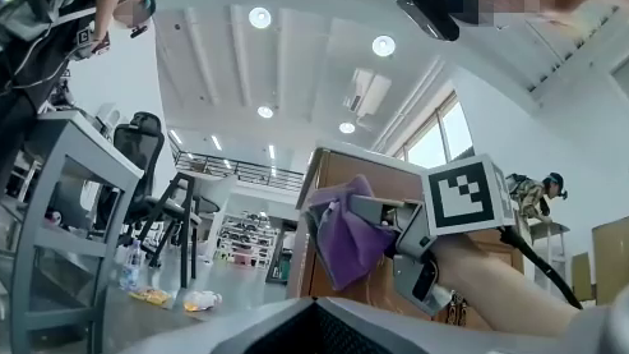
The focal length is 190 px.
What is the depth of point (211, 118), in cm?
647.3
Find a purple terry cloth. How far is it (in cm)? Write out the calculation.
Position in the image: (350, 246)
Opposite edges: (333, 187), (368, 271)
Apparent size = sqrt((368 - 333)**2 + (271 - 187)**2) = 91 px
Physical size ~ 13.4 cm
Depth = focal length * physical size / apparent size = 190 * 13.4 / 91 = 28.0 cm
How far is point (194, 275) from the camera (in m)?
1.32
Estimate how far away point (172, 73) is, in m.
5.01
